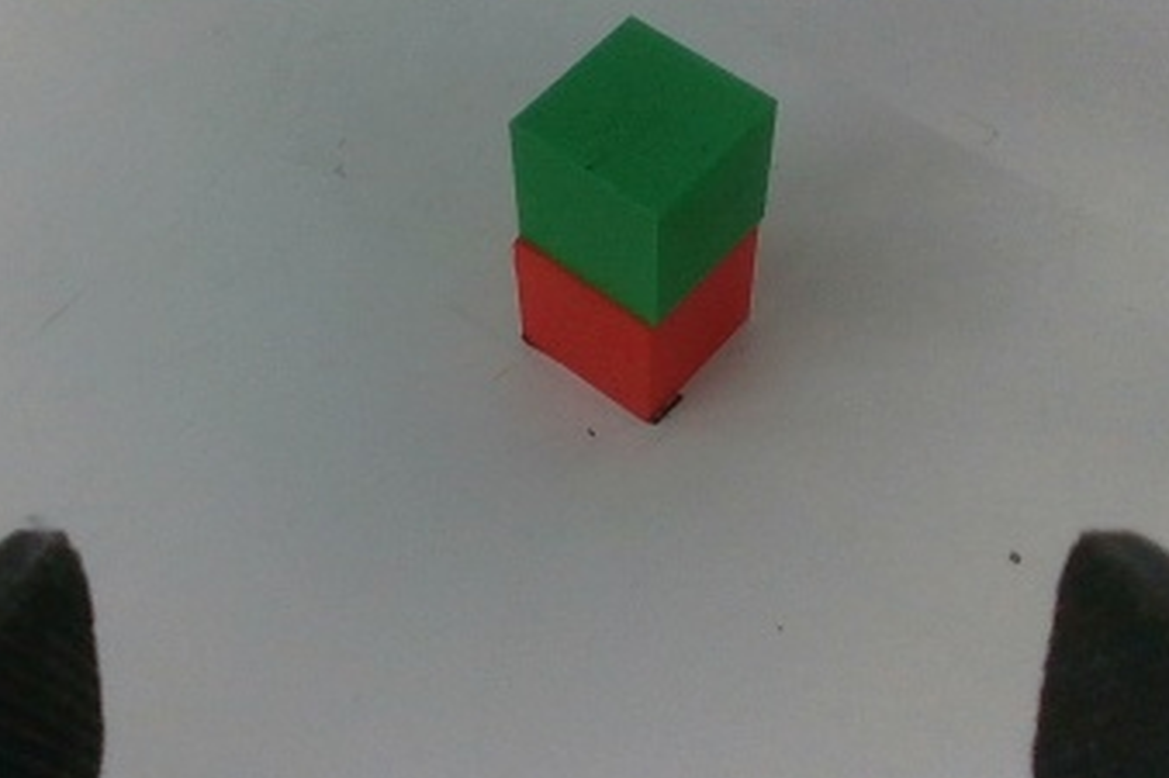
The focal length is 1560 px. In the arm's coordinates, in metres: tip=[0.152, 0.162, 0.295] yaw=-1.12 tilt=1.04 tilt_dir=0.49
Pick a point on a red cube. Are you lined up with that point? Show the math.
Red cube: pixel (631, 330)
Spot straight below the gripper: below the picture
Error right in the picture ≈ 0.019 m
Error up in the picture ≈ 0.202 m
Picture right, in the arm's axes = (cos(yaw), sin(yaw)) = (cos(-1.12), sin(-1.12)) = (0.436, -0.900)
Picture up, in the arm's axes = (-sin(yaw), cos(yaw)) = (0.900, 0.436)
Move = error right × picture right + error up × picture up = 0.019 × (0.436, -0.900) + 0.202 × (0.900, 0.436) = (0.190, 0.071) m
New position = tip + move = (0.152, 0.162) + (0.190, 0.071) = (0.342, 0.233) m
Length of the move = √(0.190² + 0.071²) = 0.203 m
Lined up (within 0.02 m)? 0.203 ≥ 0.02, so no
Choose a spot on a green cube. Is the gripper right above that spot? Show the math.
Green cube: pixel (641, 153)
Spot straight below the gripper: below the picture
Error right in the picture ≈ 0.021 m
Error up in the picture ≈ 0.213 m
Picture right, in the arm's axes = (cos(yaw), sin(yaw)) = (cos(-1.12), sin(-1.12)) = (0.436, -0.900)
Picture up, in the arm's axes = (-sin(yaw), cos(yaw)) = (0.900, 0.436)
Move = error right × picture right + error up × picture up = 0.021 × (0.436, -0.900) + 0.213 × (0.900, 0.436) = (0.201, 0.074) m
New position = tip + move = (0.152, 0.162) + (0.201, 0.074) = (0.353, 0.236) m
Length of the move = √(0.201² + 0.074²) = 0.214 m
Lined up (within 0.02 m)? 0.214 ≥ 0.02, so no
